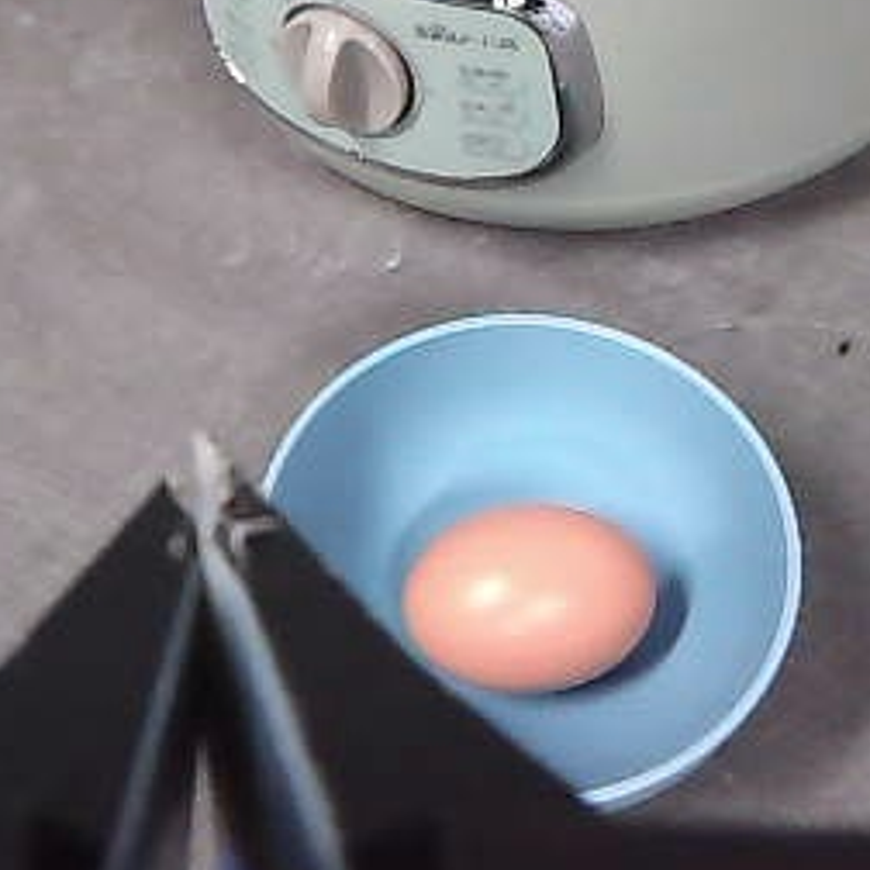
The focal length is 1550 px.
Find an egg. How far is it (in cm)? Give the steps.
Location: (526, 595)
Edges: (402, 598), (657, 598)
Size in the image = 657 - 402 = 255 px
Physical size ≈ 6.0 cm
Distance from the camera = focal length * physical size / size in the image = 1550 * 6.0 / 255 = 36.5 cm
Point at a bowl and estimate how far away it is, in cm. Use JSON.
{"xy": [699, 433], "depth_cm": 37.0}
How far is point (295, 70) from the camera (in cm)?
41.9
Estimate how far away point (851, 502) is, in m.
0.396
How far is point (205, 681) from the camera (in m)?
0.111
